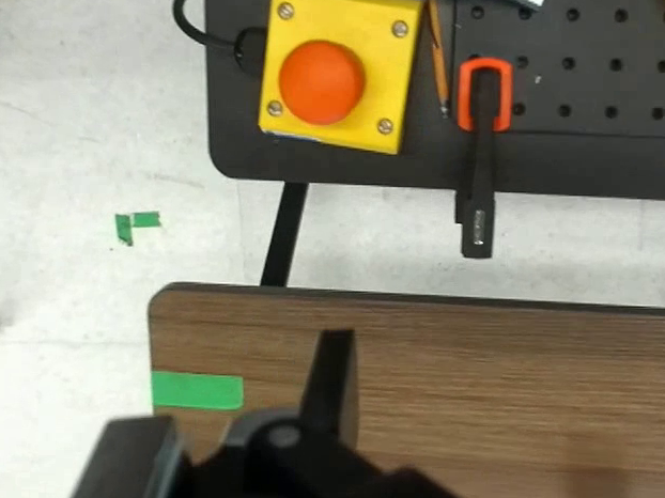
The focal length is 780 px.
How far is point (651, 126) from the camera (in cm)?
43.1
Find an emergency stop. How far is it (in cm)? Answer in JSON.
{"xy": [324, 83], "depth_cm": 35.3}
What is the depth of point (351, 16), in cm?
38.3
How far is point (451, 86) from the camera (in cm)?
43.5
